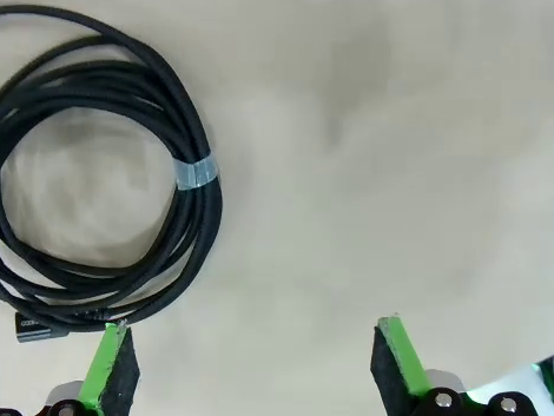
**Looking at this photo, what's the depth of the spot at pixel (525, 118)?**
0.237 metres.

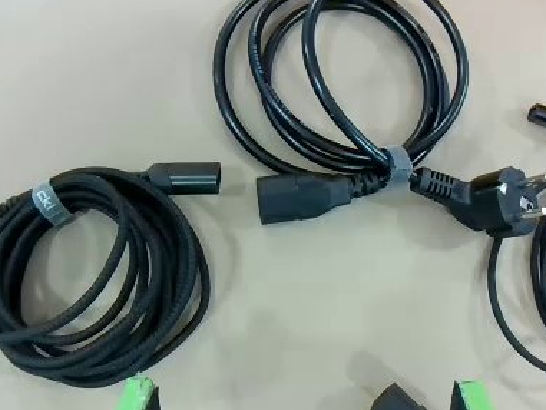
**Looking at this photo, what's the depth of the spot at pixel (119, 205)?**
0.219 metres.

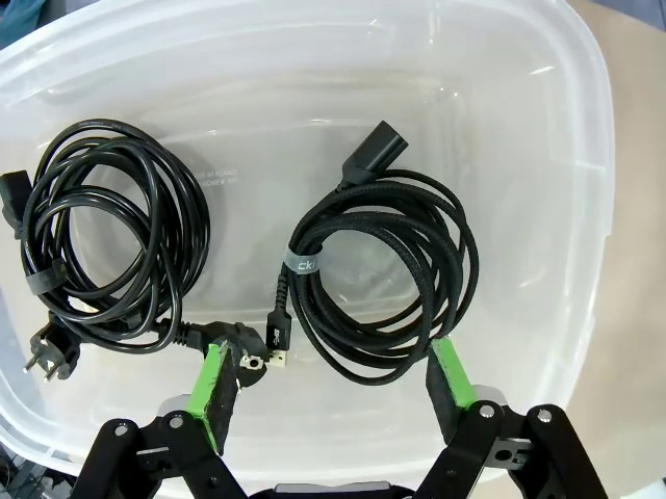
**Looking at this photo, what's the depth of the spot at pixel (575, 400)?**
0.285 metres.

